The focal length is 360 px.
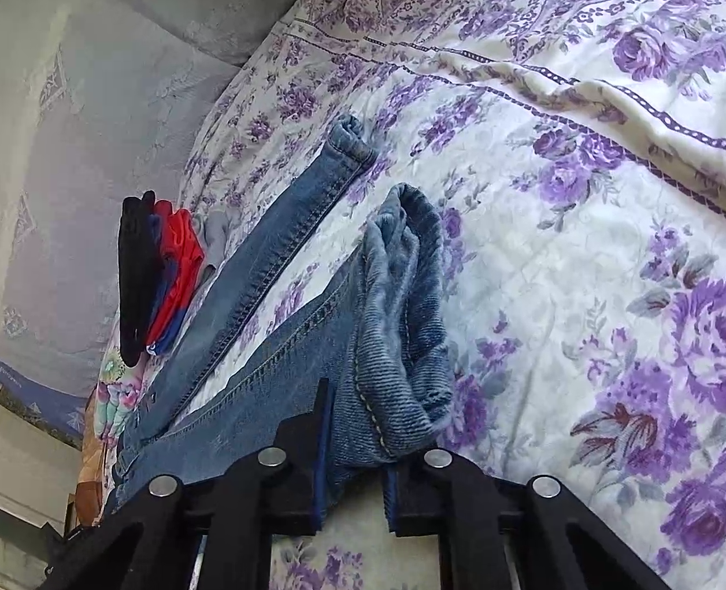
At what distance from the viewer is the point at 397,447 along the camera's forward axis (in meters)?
0.087

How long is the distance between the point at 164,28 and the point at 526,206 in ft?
2.686

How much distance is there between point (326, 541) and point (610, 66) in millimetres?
229

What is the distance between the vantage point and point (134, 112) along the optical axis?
0.624 meters

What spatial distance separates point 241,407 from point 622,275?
0.214m

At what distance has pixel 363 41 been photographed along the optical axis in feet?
1.460

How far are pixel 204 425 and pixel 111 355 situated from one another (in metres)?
0.625

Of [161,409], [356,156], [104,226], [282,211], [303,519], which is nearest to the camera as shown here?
[303,519]

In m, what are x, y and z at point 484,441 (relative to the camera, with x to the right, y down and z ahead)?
(0.033, 0.040, 0.087)

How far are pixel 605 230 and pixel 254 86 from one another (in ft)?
2.271

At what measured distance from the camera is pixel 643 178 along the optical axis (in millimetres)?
81

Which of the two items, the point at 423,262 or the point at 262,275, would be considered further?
the point at 262,275

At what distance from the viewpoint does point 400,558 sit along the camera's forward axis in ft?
0.284

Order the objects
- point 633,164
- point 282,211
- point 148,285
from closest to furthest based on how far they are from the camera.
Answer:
1. point 633,164
2. point 282,211
3. point 148,285

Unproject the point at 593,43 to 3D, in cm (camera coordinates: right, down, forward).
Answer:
(11.4, -12.4, 11.4)

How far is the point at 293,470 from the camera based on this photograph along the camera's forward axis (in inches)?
2.98

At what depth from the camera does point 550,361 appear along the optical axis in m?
0.083

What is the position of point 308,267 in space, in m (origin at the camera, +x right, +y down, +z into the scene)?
(-0.038, -0.019, 0.244)

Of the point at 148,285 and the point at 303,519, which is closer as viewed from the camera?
the point at 303,519

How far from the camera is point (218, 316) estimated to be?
0.344m

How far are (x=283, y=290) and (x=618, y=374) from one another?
23.3 centimetres

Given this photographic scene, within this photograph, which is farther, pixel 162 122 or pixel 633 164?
pixel 162 122

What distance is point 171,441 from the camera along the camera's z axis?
11.75 inches
